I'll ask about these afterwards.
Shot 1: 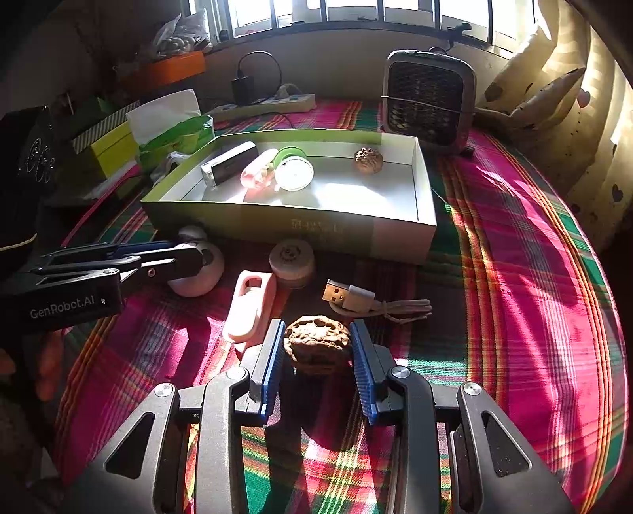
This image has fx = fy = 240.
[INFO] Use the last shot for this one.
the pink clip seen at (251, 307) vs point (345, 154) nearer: pink clip seen at (251, 307)
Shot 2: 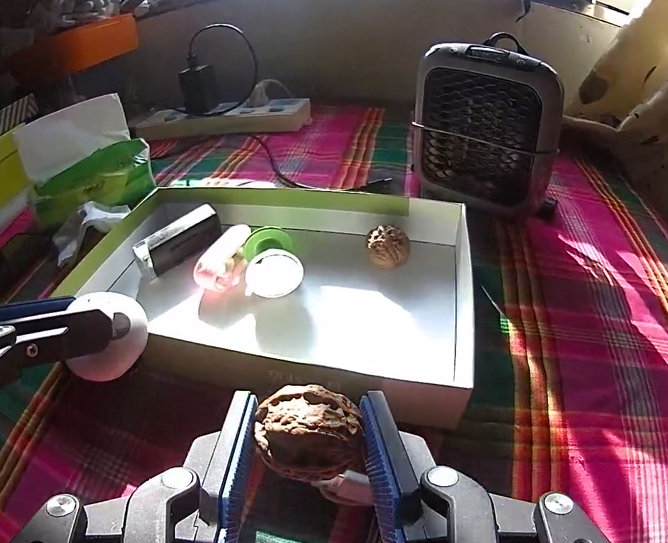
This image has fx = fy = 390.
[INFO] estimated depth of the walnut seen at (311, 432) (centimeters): 9.7
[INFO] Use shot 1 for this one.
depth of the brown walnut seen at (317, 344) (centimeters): 10.0
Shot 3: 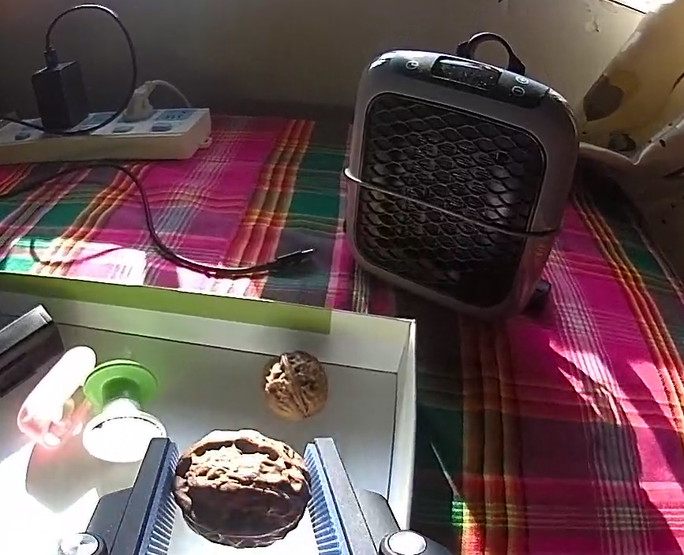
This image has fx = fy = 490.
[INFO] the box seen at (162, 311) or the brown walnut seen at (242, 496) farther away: box
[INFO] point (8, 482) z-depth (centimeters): 16.0
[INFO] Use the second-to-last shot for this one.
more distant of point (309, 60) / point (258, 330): point (309, 60)
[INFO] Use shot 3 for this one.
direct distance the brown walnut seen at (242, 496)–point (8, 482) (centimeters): 14.5
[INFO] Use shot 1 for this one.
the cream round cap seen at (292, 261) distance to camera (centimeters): 14.2
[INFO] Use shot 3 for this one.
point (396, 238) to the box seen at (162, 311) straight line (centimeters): 12.9
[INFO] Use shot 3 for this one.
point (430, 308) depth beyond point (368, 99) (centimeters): 4.2
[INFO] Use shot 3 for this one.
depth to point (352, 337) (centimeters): 22.2
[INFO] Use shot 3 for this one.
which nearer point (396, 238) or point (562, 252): point (396, 238)
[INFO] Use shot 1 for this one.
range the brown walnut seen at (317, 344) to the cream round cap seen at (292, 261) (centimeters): 5.7
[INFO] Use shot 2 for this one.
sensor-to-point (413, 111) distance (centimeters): 53.6
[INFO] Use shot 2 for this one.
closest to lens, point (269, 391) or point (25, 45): point (269, 391)
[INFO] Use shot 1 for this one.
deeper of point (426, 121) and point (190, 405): point (426, 121)
